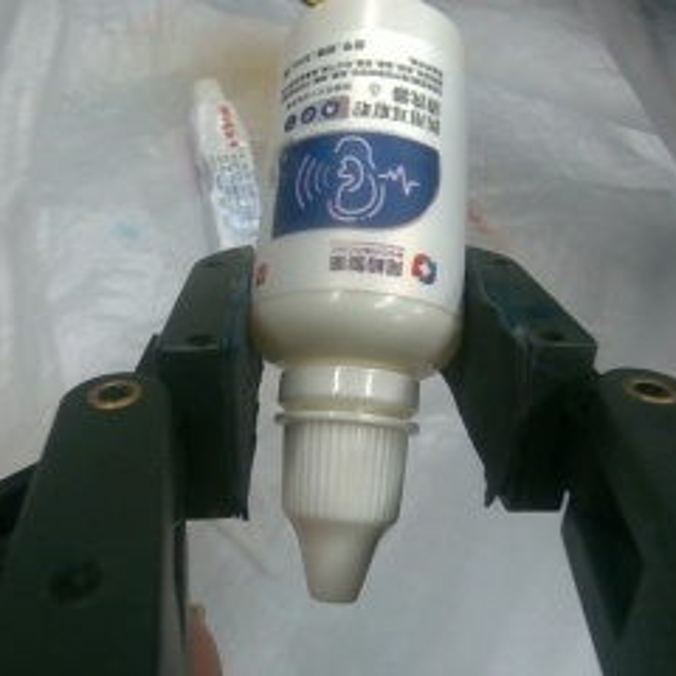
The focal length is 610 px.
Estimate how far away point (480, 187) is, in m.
0.284
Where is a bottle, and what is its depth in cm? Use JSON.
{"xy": [361, 212], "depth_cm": 8.6}
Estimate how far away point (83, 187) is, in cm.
23.9
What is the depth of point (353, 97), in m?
0.087
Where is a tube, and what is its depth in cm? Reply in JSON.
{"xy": [223, 176], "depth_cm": 24.4}
